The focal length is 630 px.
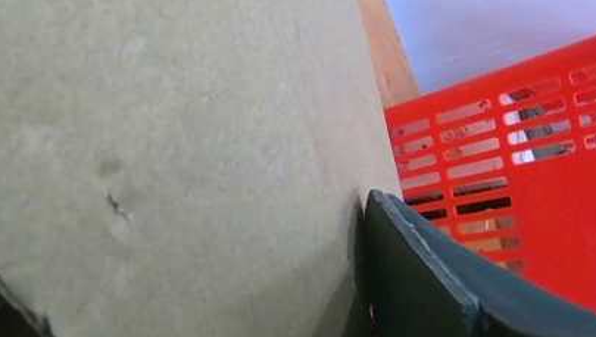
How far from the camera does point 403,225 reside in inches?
4.63

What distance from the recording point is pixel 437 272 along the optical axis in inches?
3.76

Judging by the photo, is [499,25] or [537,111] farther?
[499,25]

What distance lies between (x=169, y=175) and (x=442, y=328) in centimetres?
4.0

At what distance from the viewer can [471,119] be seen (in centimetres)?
49.9

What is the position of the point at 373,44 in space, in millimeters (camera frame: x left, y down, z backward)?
(-74, -124, -638)

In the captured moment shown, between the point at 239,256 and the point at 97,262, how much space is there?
0.078 ft

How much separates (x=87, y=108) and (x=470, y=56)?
0.71 meters

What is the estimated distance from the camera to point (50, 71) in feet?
0.19

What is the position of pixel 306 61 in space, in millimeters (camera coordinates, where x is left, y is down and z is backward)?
(-1, -19, -110)

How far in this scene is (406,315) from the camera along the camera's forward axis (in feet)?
0.33

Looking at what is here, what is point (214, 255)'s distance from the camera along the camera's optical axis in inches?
3.15

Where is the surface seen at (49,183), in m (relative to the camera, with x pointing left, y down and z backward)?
(0.024, 0.001, -0.059)

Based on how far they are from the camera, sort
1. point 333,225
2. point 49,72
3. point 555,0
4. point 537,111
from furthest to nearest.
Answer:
point 555,0
point 537,111
point 333,225
point 49,72

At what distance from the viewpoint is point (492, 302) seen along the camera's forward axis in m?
0.09

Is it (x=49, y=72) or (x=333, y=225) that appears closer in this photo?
(x=49, y=72)

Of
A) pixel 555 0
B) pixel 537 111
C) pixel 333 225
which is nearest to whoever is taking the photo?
pixel 333 225

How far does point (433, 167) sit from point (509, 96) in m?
0.08

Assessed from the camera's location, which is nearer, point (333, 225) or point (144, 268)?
point (144, 268)

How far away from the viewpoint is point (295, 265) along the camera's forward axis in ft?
0.32

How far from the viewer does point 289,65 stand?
0.318 ft
